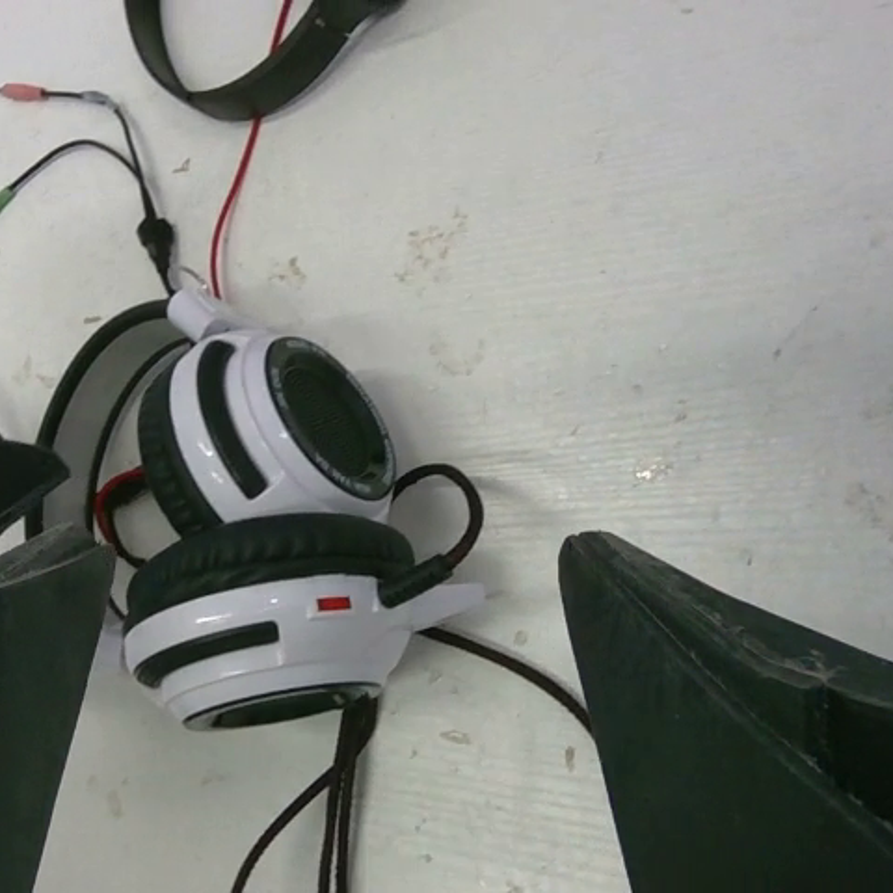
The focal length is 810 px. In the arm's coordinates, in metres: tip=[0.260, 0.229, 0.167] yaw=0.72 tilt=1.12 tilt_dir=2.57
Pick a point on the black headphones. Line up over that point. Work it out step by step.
Black headphones: at (279, 79)
Going straight down, the gripper lands at: (563, 564)
Gap right in the picture ≈ -0.111 m
Gap up in the picture ≈ 0.217 m
Picture right, in the arm's axes = (cos(yaw), sin(yaw)) = (cos(0.72), sin(0.72)) = (0.752, 0.659)
Picture up, in the arm's axes = (-sin(yaw), cos(yaw)) = (-0.659, 0.752)
Move = gap right × picture right + gap up × picture up = -0.111 × (0.752, 0.659) + 0.217 × (-0.659, 0.752) = (-0.226, 0.090) m
Target = tip + move = (0.260, 0.229) + (-0.226, 0.090) = (0.034, 0.319) m
Distance to move = √((-0.226)² + 0.090²) = 0.243 m
Lined up already (within 0.02 m)? 0.243 ≥ 0.02, so no
